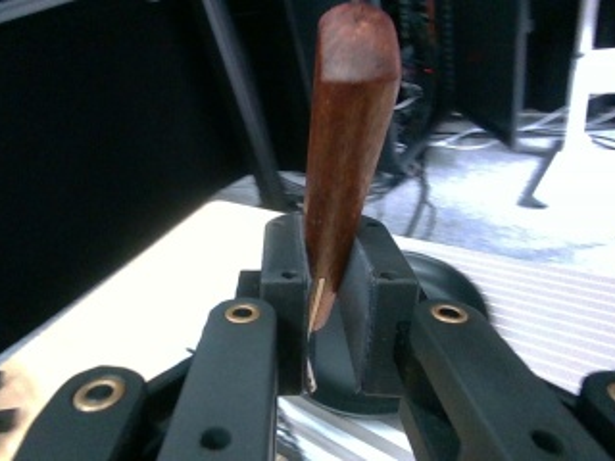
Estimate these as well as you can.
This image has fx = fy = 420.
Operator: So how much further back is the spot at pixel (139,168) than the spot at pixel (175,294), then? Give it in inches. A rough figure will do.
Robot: 30 inches
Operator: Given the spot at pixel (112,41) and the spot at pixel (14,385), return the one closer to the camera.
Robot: the spot at pixel (14,385)
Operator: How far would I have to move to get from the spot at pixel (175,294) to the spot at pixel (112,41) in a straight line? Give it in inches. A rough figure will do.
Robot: 38 inches
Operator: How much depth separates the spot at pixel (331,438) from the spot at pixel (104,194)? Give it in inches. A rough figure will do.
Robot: 35 inches
